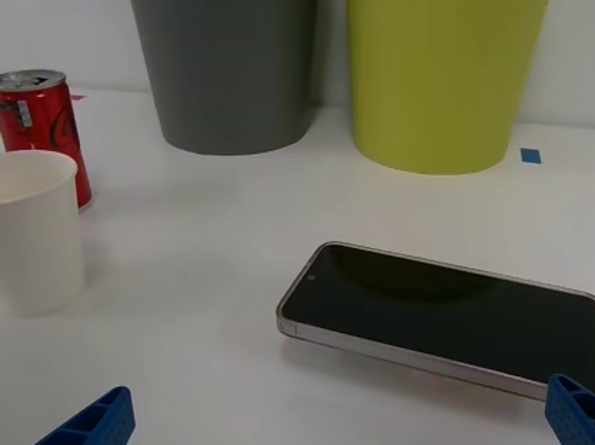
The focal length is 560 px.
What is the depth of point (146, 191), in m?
0.482
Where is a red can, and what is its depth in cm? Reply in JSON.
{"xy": [42, 127], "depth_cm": 39.7}
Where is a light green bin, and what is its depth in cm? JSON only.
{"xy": [451, 27], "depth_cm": 44.9}
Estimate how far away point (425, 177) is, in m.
0.520
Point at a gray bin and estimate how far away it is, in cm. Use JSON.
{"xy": [227, 19], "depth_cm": 47.9}
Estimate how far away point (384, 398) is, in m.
0.287
